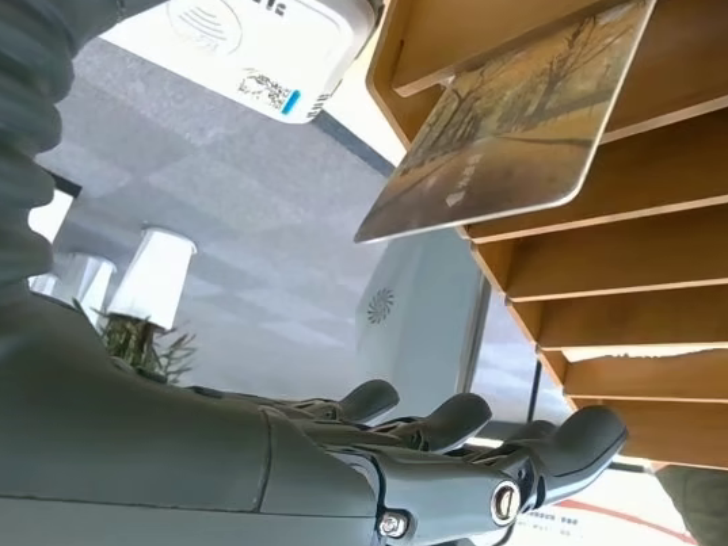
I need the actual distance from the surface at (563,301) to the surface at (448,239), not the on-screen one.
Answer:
roughly 121.2 centimetres
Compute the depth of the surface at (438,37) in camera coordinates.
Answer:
roughly 16.5 centimetres
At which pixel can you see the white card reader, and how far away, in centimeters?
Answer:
(252,21), 21.7 centimetres
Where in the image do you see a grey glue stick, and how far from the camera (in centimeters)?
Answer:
I can't see the grey glue stick here.
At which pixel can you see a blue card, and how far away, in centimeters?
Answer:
The camera can't see the blue card from here.
